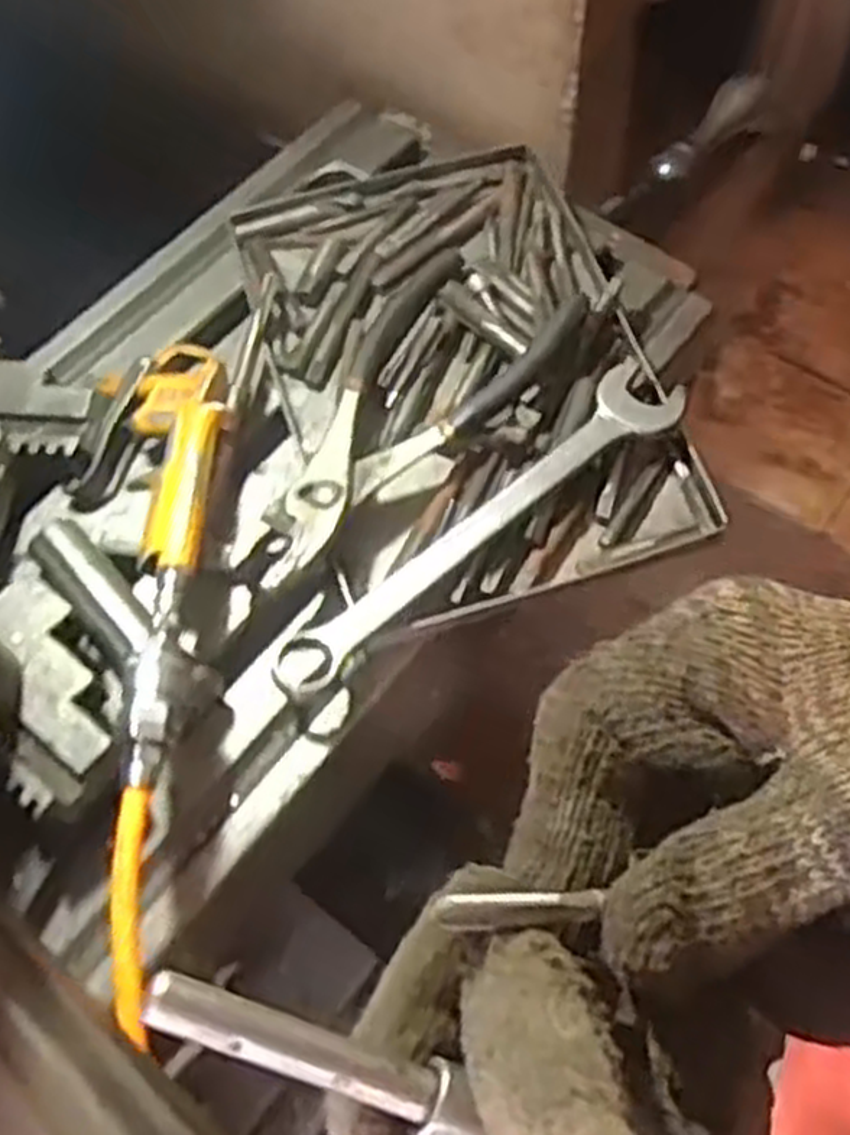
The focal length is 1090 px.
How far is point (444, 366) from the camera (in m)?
0.506
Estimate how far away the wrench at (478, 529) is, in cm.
46.4
